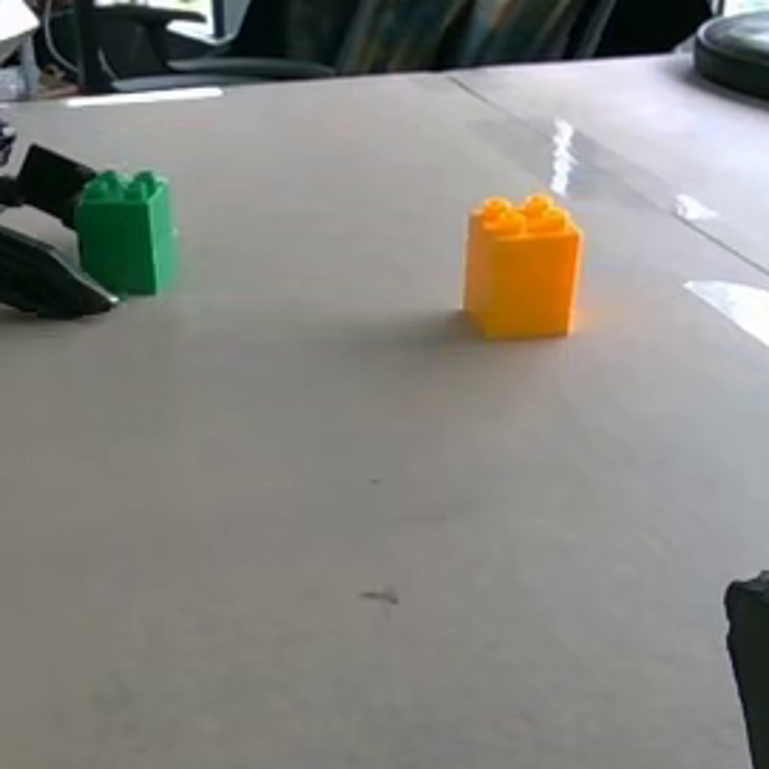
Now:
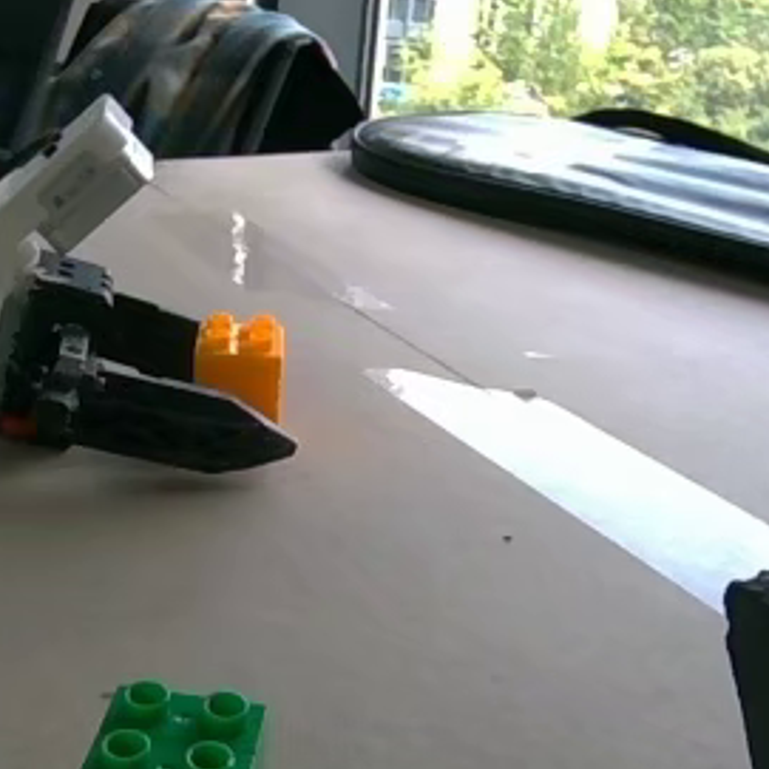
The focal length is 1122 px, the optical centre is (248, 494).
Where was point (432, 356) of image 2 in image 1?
[766, 269]
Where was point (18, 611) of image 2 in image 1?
[290, 505]
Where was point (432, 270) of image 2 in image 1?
out of view
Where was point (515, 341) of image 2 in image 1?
out of view
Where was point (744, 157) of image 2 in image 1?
out of view
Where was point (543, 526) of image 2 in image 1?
out of view
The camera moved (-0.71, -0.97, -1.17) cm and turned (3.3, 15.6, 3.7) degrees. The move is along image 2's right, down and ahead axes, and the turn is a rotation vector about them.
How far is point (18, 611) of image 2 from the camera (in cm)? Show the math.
Match in image 1: (290, 505)
Lens distortion: small
With the camera's turn undone = (290, 505) rotated by (-3.3, -15.6, -3.7) degrees = (-18, 579)
Disparity in x = -18 - 18 = -36 px
Pixels from centre = -18 - 248 = -266 px
Depth = (focal length * move right - pixels from centre * move ahead) / disparity = (1122 * (-0.71) - (-266) * (-1.17)) / (-36) = (-796.62 - 311.22) / (-36) = -1107.84 / (-36) = 30.8 cm
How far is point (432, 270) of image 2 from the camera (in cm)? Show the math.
Match in image 1: out of view, so can't triangulate
Depth by eye ~ 59.9 cm
